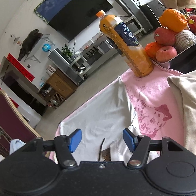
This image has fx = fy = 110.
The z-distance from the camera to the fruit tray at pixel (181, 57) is 11 in.
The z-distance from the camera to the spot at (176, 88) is 9 in.
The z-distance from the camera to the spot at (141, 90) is 14 in.
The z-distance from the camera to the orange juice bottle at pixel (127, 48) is 14 in.
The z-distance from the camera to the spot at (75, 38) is 84 in.
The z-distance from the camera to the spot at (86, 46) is 86 in.
